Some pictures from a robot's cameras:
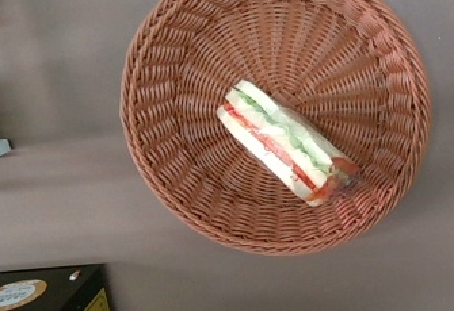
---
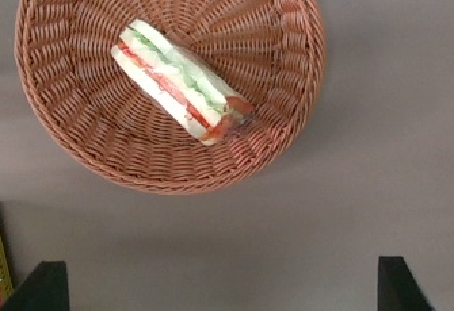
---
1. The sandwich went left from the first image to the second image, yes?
yes
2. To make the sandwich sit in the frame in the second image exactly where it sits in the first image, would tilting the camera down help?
no
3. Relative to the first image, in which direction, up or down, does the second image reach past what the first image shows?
down
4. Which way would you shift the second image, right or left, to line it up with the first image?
right
